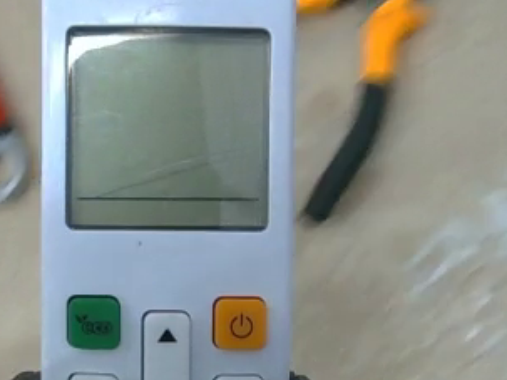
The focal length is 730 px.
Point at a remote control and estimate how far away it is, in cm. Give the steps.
Position in the image: (166, 288)
Edges: (43, 299), (292, 300)
Size in pixels = √((292 − 43)² + (300 − 299)²) = 249 px
Actual size ≈ 4.4 cm
Distance = focal length × actual size ÷ size in pixels = 730 × 4.4 ÷ 249 = 12.9 cm
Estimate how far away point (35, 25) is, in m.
0.360
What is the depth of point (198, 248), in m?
0.129
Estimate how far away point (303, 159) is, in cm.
29.7
